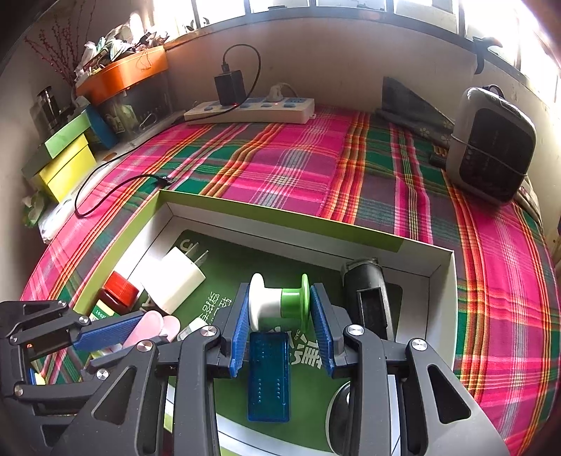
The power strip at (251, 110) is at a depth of 0.319 meters.
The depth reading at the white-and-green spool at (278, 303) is 0.109 meters.
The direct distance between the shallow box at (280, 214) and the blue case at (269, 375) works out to 0.099 meters.
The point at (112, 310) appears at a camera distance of 0.113 meters.
